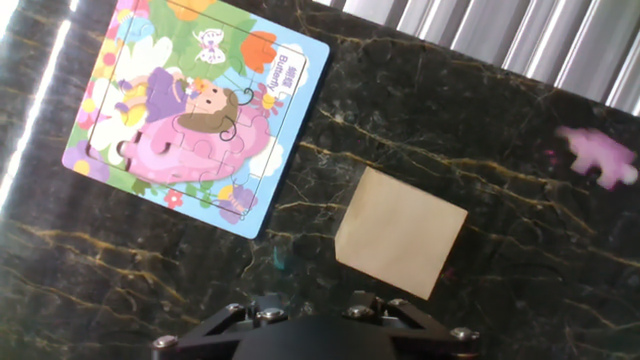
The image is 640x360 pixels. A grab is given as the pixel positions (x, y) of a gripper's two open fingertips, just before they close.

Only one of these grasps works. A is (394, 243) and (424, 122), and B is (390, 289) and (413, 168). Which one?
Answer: B

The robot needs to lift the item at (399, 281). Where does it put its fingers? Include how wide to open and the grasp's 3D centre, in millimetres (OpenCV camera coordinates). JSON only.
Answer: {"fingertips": [[370, 282], [404, 164]], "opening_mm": 81, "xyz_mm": [42, 32, 296]}

